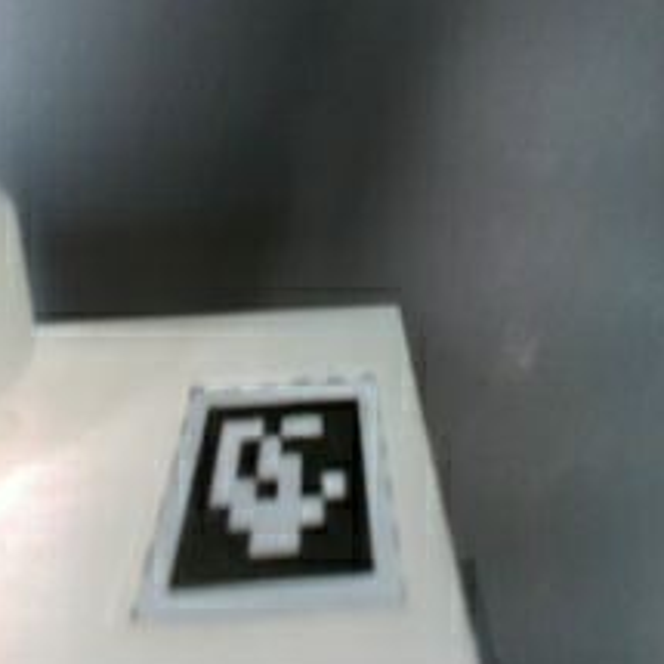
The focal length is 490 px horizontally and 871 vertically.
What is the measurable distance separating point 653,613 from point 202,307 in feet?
0.510

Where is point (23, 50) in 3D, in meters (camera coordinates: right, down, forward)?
(-0.063, -0.032, 0.100)

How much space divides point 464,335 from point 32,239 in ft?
0.345

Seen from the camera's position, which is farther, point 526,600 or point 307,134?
point 526,600

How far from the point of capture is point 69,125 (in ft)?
0.345

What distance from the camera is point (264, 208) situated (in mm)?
115

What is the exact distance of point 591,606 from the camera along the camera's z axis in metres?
0.158

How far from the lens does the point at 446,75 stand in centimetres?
11.2

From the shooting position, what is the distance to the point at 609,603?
0.159 metres

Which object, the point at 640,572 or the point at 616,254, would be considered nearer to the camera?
the point at 616,254

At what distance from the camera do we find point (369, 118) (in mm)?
113

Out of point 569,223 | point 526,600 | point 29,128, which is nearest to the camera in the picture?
point 29,128

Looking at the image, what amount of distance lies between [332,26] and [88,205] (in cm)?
5.9

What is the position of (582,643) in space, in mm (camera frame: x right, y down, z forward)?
(83, 58, 162)

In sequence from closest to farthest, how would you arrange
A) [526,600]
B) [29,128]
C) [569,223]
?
[29,128]
[569,223]
[526,600]

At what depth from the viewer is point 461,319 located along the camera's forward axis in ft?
0.419

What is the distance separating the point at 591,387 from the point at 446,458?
0.042 meters

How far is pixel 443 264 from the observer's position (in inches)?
4.86

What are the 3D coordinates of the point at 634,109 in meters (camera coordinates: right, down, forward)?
(0.074, -0.030, 0.119)

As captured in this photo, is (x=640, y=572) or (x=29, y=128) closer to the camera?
(x=29, y=128)

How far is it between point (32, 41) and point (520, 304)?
11.8 centimetres

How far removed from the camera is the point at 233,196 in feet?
0.371

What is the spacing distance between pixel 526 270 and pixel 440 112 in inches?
1.35
